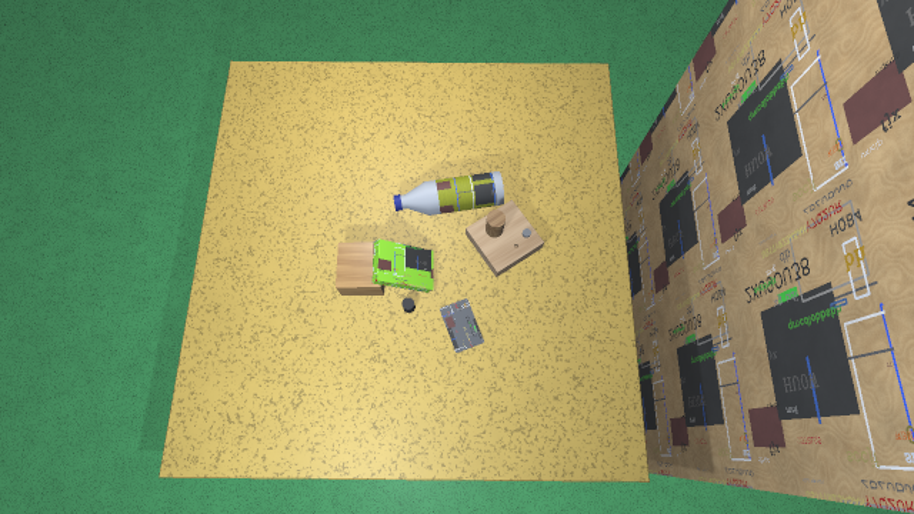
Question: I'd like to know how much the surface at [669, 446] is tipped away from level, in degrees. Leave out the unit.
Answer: 90

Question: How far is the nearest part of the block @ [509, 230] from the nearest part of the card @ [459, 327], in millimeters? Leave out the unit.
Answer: 67

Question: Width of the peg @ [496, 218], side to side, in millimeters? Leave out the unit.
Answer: 33

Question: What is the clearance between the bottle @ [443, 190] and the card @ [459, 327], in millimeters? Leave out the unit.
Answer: 163

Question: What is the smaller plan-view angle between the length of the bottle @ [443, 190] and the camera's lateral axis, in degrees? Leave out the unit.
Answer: 9

